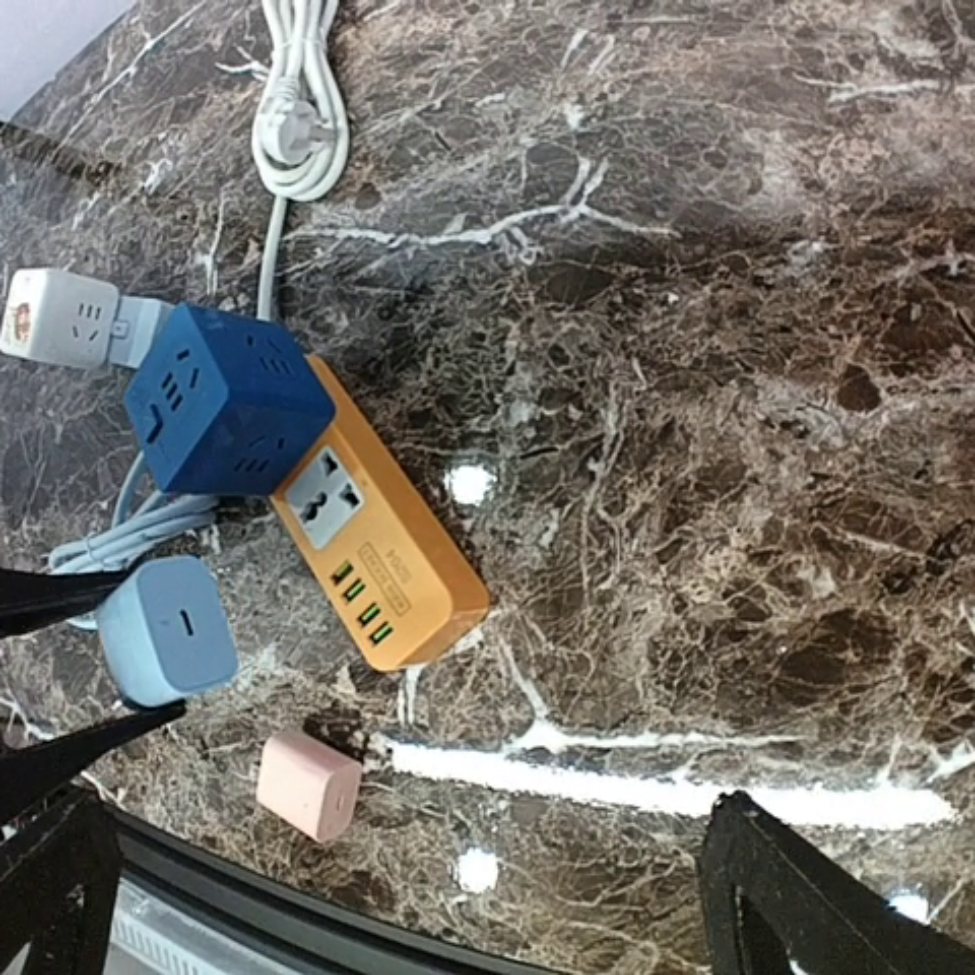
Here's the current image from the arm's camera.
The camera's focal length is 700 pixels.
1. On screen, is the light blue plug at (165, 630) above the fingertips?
yes
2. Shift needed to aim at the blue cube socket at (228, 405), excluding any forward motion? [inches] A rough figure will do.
3in left, 0in up
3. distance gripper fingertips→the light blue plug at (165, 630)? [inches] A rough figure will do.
approximately 5in
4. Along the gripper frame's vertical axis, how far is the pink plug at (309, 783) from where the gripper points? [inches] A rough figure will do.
6in down
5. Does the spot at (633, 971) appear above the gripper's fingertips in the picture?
no
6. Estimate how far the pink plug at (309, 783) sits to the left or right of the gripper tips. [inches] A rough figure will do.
2in left
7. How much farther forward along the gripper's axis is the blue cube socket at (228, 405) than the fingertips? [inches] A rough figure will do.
approximately 7in
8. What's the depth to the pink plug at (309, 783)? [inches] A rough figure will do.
approximately 12in
